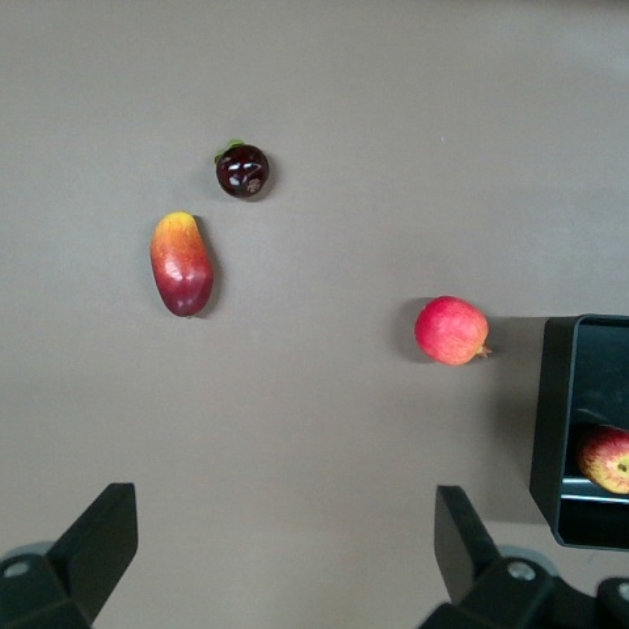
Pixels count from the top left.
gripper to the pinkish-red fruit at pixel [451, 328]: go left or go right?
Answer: Right, I think.
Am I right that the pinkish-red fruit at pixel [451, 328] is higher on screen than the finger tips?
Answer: Yes.
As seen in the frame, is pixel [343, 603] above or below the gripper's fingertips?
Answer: Pixel [343, 603] appears below the gripper's fingertips in the frame.
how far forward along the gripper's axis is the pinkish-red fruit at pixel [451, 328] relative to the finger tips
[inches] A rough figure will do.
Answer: 15 inches or so.
